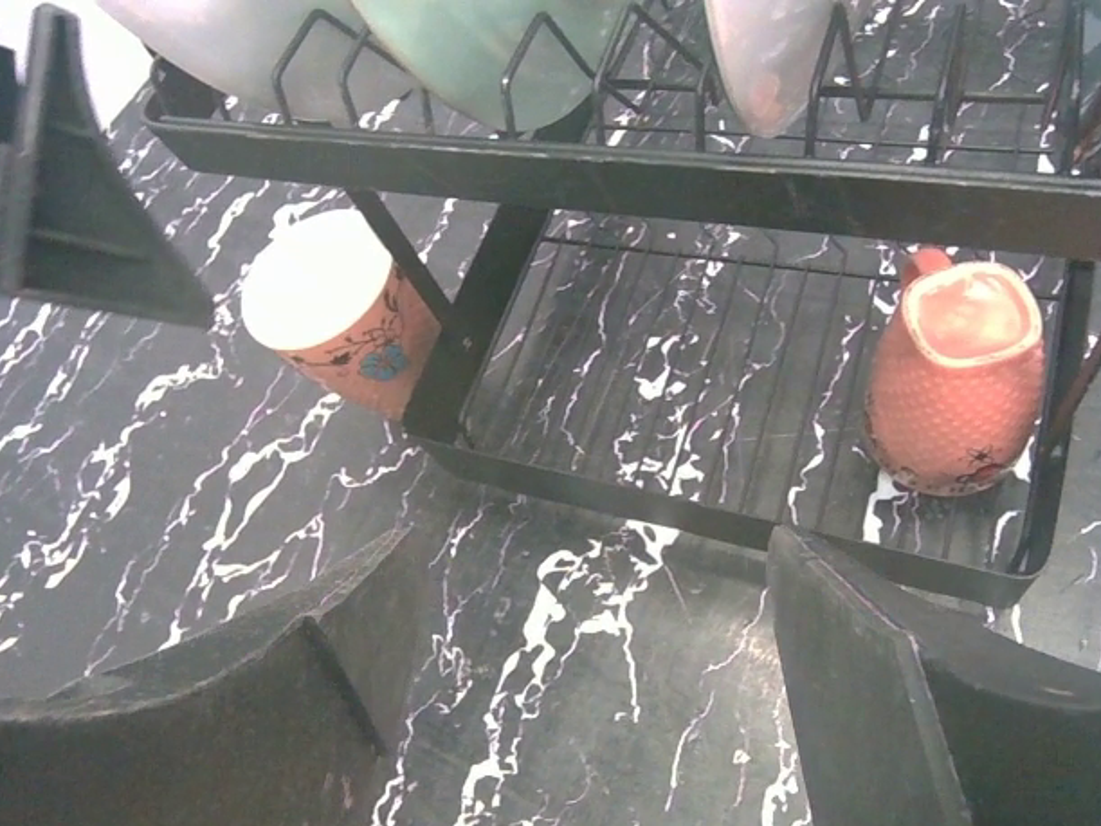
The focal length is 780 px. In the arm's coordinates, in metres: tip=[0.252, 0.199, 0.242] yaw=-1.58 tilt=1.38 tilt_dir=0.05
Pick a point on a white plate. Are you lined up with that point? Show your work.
White plate: at (761, 91)
Spot straight below the gripper: (721, 717)
Error right in the picture ≈ 0.047 m
Error up in the picture ≈ 0.079 m
Picture right, in the arm's axes = (cos(yaw), sin(yaw)) = (cos(-1.58), sin(-1.58)) = (-0.009, -1.000)
Picture up, in the arm's axes = (-sin(yaw), cos(yaw)) = (1.000, -0.009)
Move = error right * picture right + error up * picture up = 0.047 * (-0.009, -1.000) + 0.079 * (1.000, -0.009) = (0.079, -0.048) m
Target = tip + move = (0.252, 0.199) + (0.079, -0.048) = (0.331, 0.151) m
Distance to move = sqrt(0.079^2 + (-0.048)^2) = 0.092 m
Lined up (within 0.02 m)? 0.092 >= 0.02, so no
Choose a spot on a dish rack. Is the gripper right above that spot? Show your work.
Dish rack: at (671, 251)
Spot straight below the gripper: (721, 717)
Error right in the picture ≈ -0.006 m
Error up in the picture ≈ 0.261 m
Picture right, in the arm's axes = (cos(yaw), sin(yaw)) = (cos(-1.58), sin(-1.58)) = (-0.009, -1.000)
Picture up, in the arm's axes = (-sin(yaw), cos(yaw)) = (1.000, -0.009)
Move = error right * picture right + error up * picture up = -0.006 * (-0.009, -1.000) + 0.261 * (1.000, -0.009) = (0.261, 0.004) m
Target = tip + move = (0.252, 0.199) + (0.261, 0.004) = (0.513, 0.203) m
Distance to move = sqrt(0.261^2 + 0.004^2) = 0.261 m
Lined up (within 0.02 m)? 0.261 >= 0.02, so no
